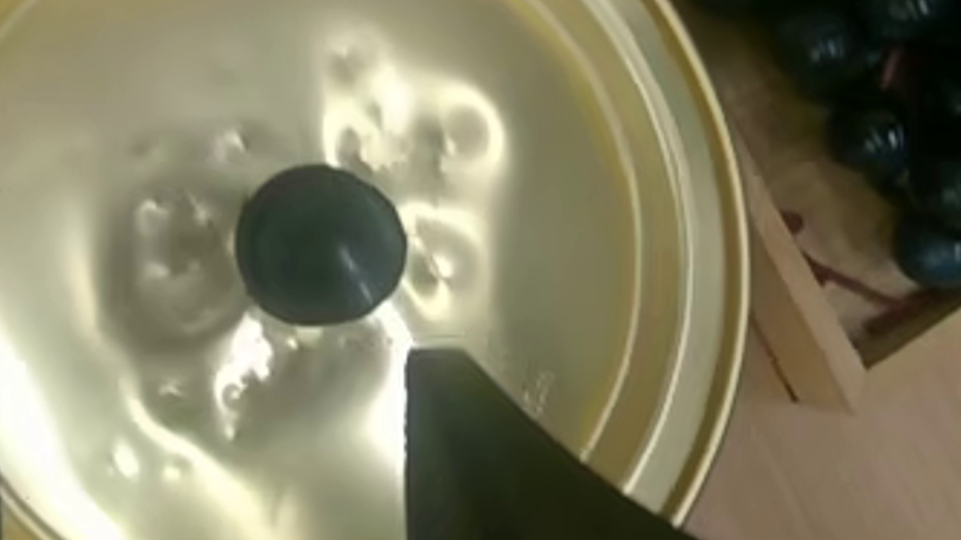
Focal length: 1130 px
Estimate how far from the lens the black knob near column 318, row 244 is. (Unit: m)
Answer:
Approx. 0.175 m
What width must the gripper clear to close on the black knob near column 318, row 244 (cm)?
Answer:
Approx. 2.7 cm
